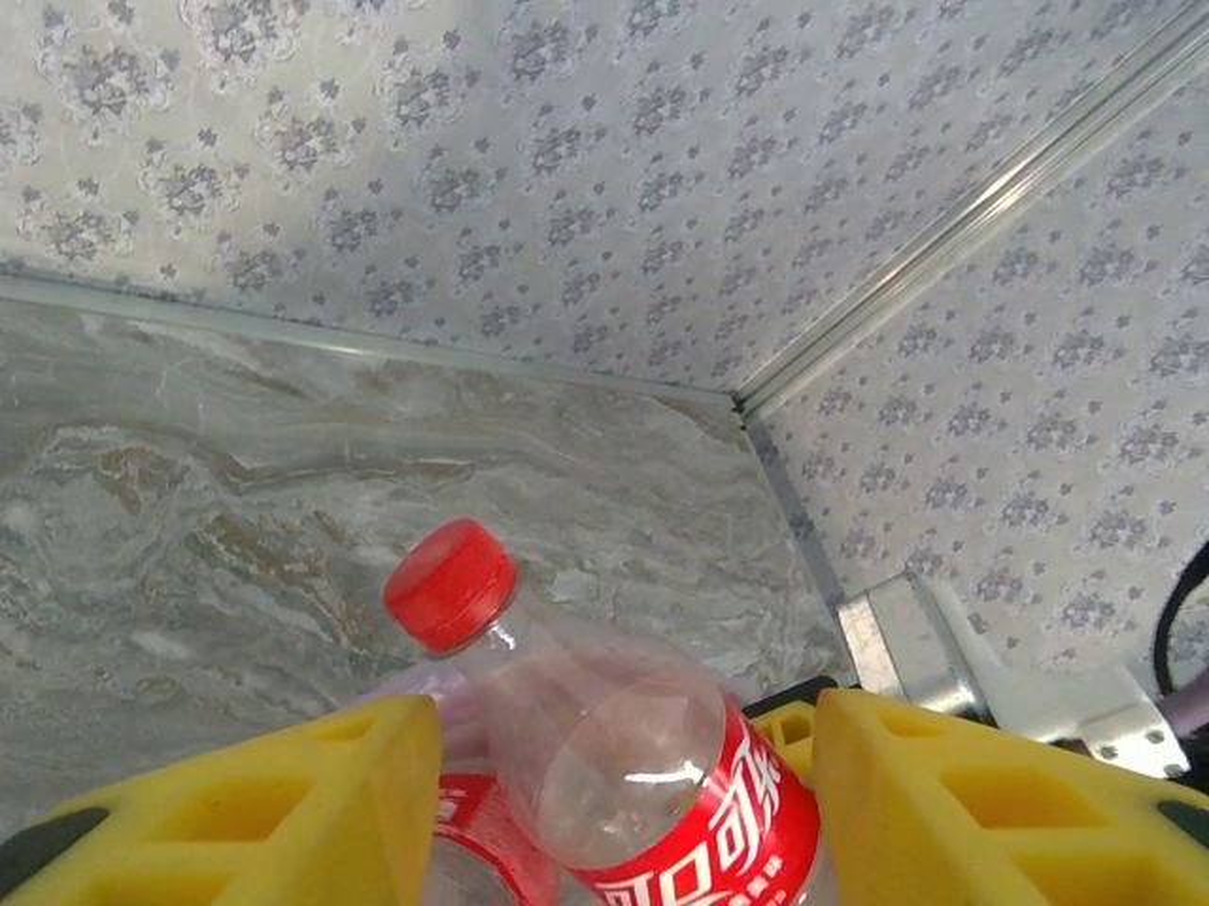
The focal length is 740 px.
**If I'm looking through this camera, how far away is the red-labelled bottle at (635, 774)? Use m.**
0.178 m

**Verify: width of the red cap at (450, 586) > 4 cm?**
no

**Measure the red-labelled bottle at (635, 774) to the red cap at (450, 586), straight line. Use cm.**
6.4 cm

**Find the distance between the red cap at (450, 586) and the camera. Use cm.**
17.0 cm

